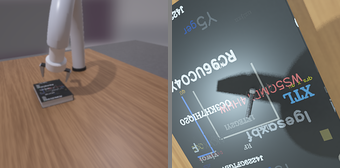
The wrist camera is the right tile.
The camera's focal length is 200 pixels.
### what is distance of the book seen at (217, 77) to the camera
The book seen at (217, 77) lies at roughly 149 millimetres from the camera.

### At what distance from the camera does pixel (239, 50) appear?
The depth of pixel (239, 50) is 141 millimetres.

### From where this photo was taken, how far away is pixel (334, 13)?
The estimated depth of pixel (334, 13) from the camera is 151 millimetres.

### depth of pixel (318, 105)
In this image, the depth of pixel (318, 105) is roughly 144 millimetres.

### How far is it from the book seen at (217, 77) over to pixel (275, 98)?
Taking depth into account, the book seen at (217, 77) and pixel (275, 98) are 47 millimetres apart.

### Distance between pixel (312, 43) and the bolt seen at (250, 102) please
In the real scene, pixel (312, 43) and the bolt seen at (250, 102) are separated by 68 millimetres, point to point.

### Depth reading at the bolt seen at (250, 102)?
The z-distance from the camera to the bolt seen at (250, 102) is 147 millimetres.

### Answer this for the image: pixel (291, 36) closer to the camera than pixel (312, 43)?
Yes

